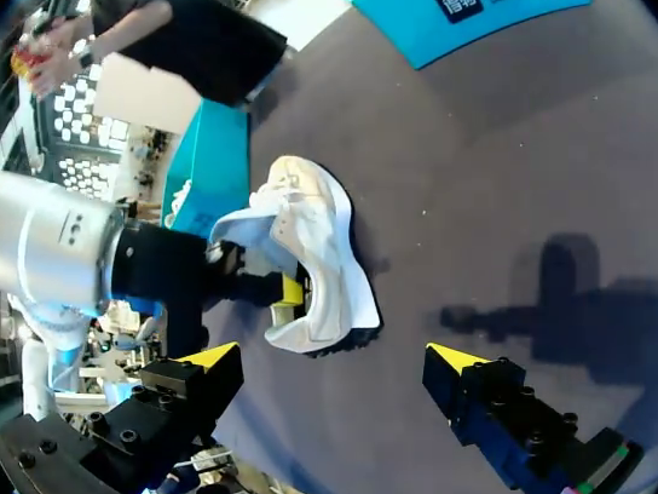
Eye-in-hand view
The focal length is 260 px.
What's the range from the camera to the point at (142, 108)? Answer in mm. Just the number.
3938
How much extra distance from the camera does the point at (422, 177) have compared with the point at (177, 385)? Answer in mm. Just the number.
207
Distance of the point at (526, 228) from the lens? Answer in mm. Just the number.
183
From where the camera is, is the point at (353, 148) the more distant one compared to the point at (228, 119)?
No.
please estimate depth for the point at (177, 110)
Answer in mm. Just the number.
4434
